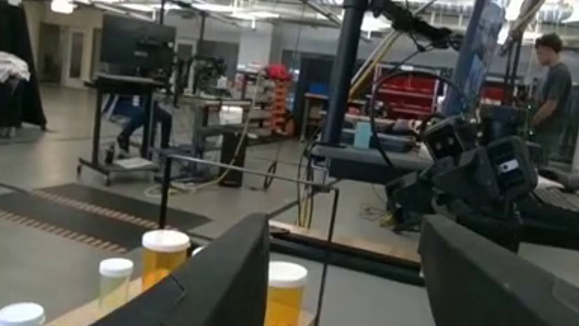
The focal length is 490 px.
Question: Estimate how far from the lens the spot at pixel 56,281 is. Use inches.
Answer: About 80.5 inches from the camera.

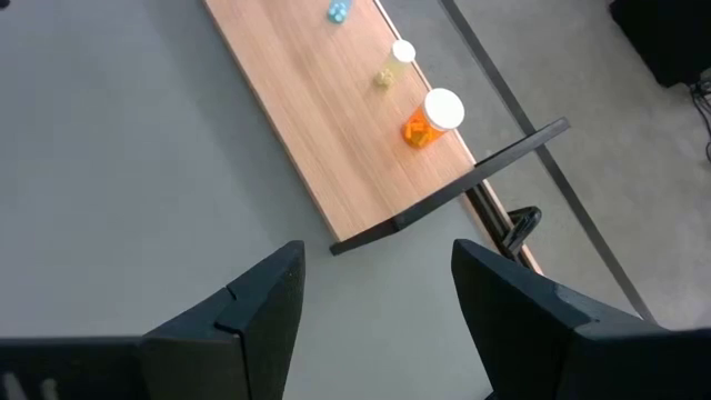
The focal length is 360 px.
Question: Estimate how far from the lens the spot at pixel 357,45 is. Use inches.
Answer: About 17.1 inches from the camera.

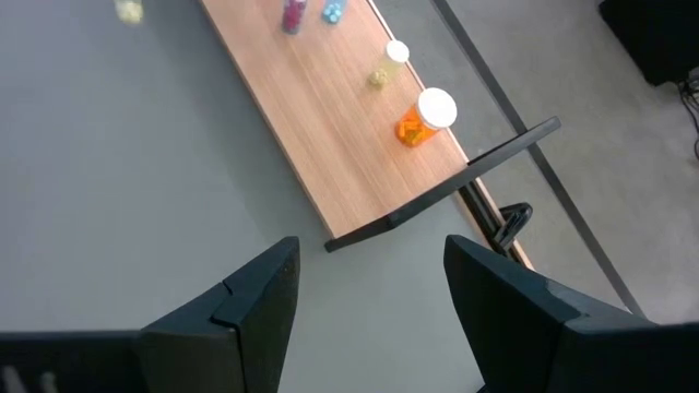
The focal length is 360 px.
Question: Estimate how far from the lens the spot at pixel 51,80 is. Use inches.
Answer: About 14.4 inches from the camera.

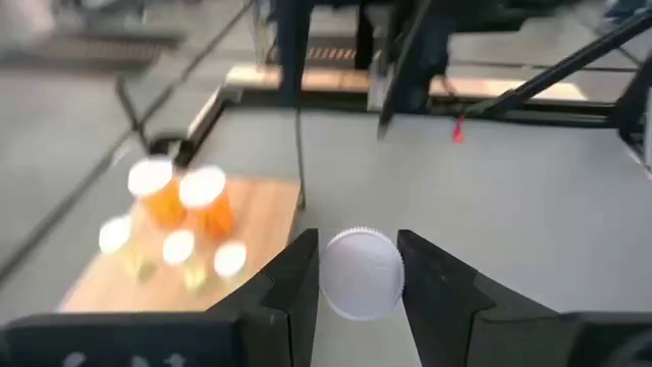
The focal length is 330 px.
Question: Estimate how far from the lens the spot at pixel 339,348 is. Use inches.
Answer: About 12.9 inches from the camera.

